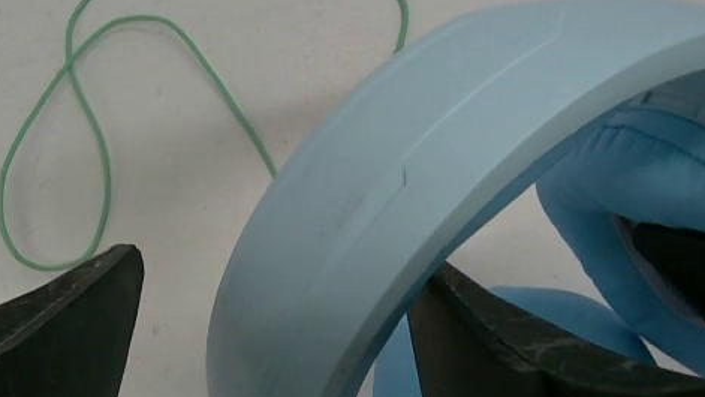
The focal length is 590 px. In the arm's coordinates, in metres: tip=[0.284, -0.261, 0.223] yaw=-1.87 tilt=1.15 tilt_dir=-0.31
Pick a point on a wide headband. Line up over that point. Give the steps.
Wide headband: at (422, 129)
Spot straight below the gripper: (270, 260)
Gap right in the picture ≈ 0.029 m
Gap up in the picture ≈ 0.016 m
Picture right, in the arm's axes = (cos(yaw), sin(yaw)) = (cos(-1.87), sin(-1.87)) = (-0.295, -0.956)
Picture up, in the arm's axes = (-sin(yaw), cos(yaw)) = (0.956, -0.295)
Move = gap right × picture right + gap up × picture up = 0.029 × (-0.295, -0.956) + 0.016 × (0.956, -0.295) = (0.007, -0.032) m
Target = tip + move = (0.284, -0.261) + (0.007, -0.032) = (0.291, -0.293) m
Length of the move = √(0.007² + (-0.032)²) = 0.033 m
Lined up to begin with (within 0.02 m)? 0.033 ≥ 0.02, so no
